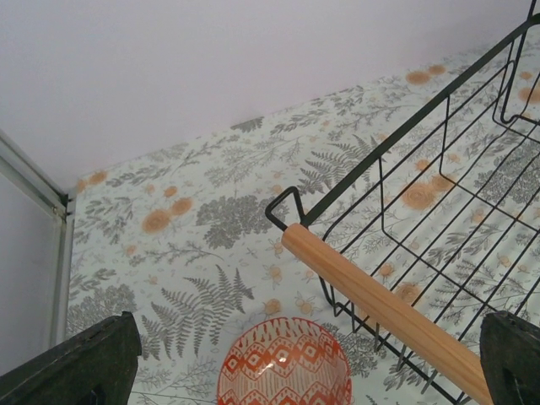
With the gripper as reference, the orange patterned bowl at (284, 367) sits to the left.
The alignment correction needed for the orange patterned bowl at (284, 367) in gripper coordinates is 2 centimetres left and 23 centimetres down.
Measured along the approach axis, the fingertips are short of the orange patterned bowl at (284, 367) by 19 centimetres.
